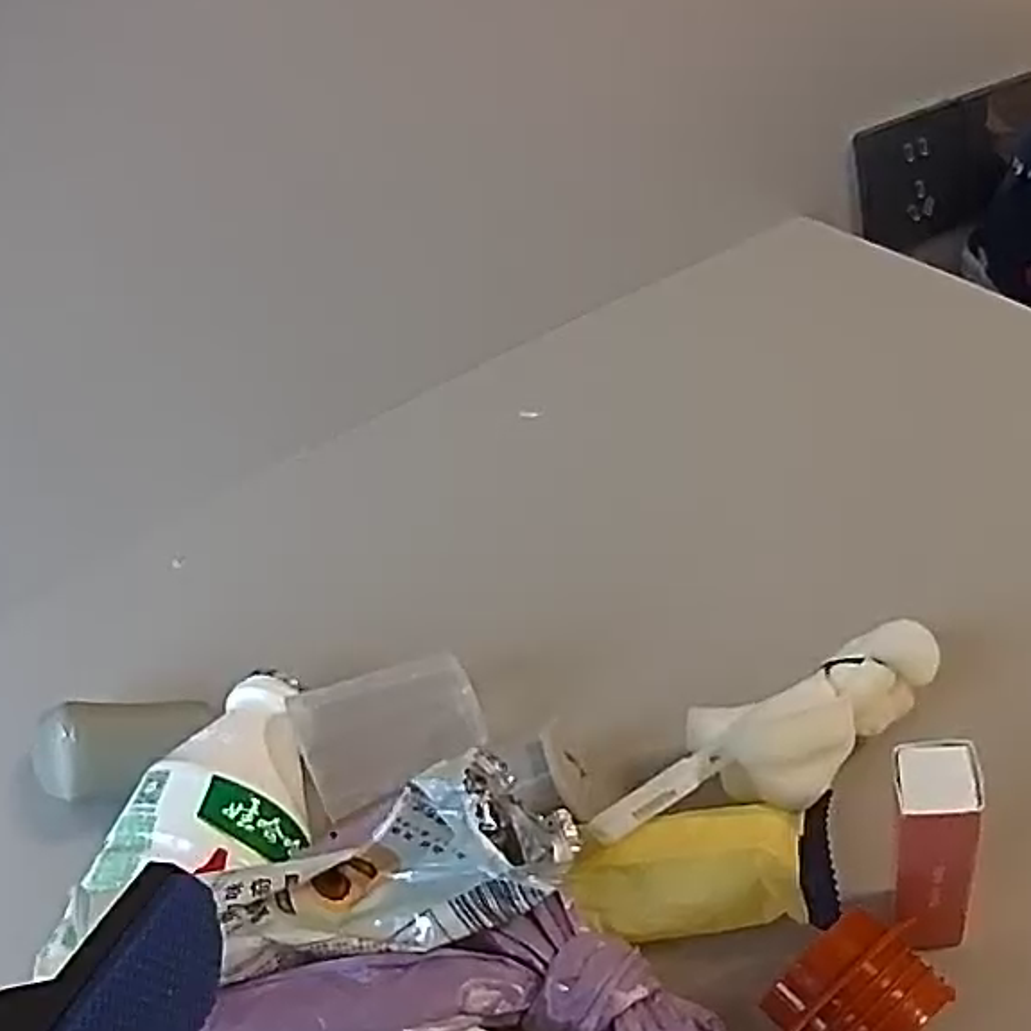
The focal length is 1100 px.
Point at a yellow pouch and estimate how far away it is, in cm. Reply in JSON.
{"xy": [723, 866], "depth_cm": 27.5}
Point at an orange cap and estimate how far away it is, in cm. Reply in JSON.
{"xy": [852, 996], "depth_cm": 22.7}
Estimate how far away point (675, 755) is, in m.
0.333
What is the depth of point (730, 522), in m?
0.412
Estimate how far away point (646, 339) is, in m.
0.525
